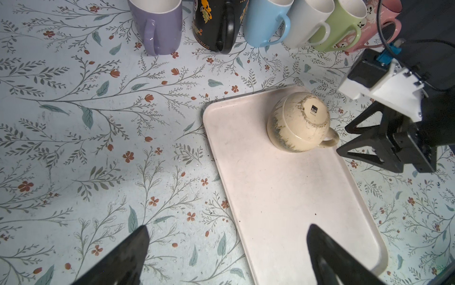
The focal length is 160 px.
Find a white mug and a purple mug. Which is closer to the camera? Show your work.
White mug: at (308, 13), depth: about 33.3 cm
Purple mug: at (157, 15), depth: about 25.1 cm
Comparison: 25.1 < 33.3
Closer: purple mug
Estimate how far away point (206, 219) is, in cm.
26.1
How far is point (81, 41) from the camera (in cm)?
29.5
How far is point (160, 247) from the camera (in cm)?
23.6
